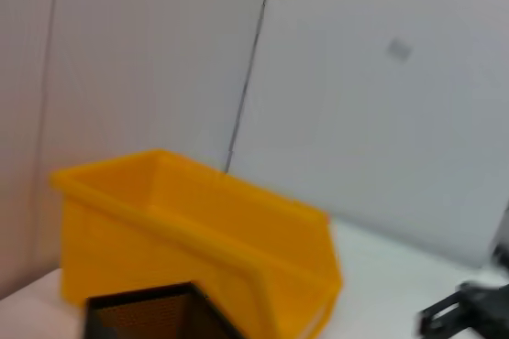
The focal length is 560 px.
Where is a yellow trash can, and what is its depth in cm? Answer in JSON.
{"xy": [153, 218], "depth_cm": 40.2}
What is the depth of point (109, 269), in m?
0.437
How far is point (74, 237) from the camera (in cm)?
44.0
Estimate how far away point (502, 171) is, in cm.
74.3
